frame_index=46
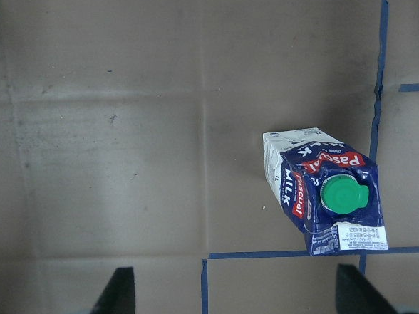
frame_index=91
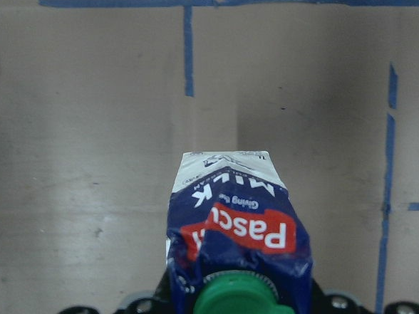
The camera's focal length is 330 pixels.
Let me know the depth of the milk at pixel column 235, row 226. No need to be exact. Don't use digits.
five inches

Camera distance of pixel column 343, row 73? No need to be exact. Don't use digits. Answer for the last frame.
fifteen inches

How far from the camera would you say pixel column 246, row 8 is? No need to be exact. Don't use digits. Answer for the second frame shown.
fourteen inches

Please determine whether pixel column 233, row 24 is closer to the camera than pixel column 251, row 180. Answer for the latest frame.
nope

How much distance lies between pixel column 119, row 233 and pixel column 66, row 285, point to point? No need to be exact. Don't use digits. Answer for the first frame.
five inches

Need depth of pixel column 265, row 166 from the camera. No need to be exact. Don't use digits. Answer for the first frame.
seventeen inches

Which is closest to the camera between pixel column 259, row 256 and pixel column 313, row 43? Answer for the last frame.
pixel column 259, row 256

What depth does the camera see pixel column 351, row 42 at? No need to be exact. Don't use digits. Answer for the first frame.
seventeen inches

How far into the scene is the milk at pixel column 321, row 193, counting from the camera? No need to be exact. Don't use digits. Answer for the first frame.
eleven inches

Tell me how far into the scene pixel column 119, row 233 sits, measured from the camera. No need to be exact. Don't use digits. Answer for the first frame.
nineteen inches

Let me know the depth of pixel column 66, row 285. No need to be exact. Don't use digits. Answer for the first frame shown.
twenty inches

